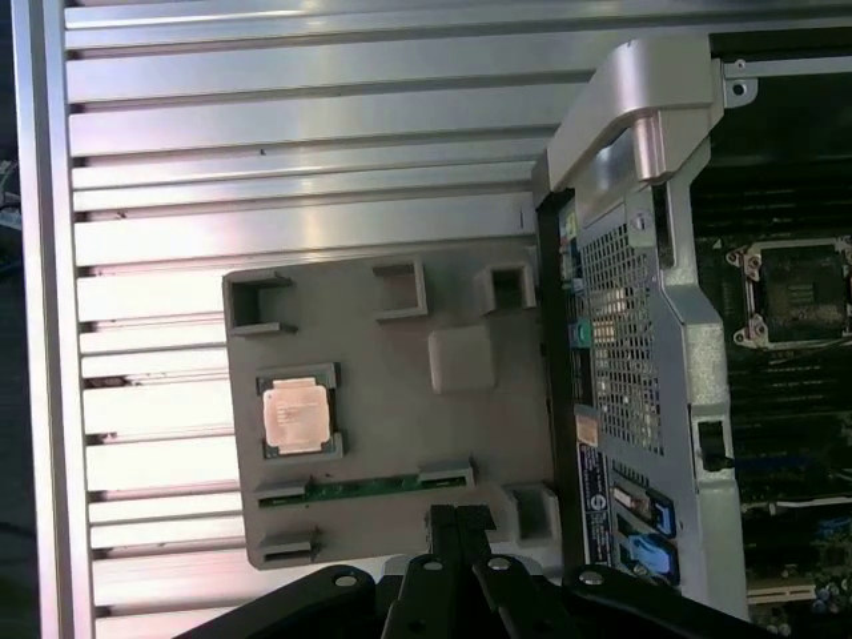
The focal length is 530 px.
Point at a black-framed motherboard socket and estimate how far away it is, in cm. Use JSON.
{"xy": [798, 292], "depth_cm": 36.2}
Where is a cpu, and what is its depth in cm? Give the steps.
Position in the image: (294, 412)
Opposite edges: (294, 380), (299, 453)
Size in the image = √((299 − 294)² + (453 − 380)²) = 73 px
True size ≈ 4.9 cm
Depth = focal length × true size / size in the image = 530 × 4.9 / 73 = 35.6 cm
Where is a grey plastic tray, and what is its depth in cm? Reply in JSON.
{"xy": [401, 494], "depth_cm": 36.5}
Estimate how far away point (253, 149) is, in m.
0.382
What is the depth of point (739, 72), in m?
0.216
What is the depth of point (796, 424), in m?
0.361
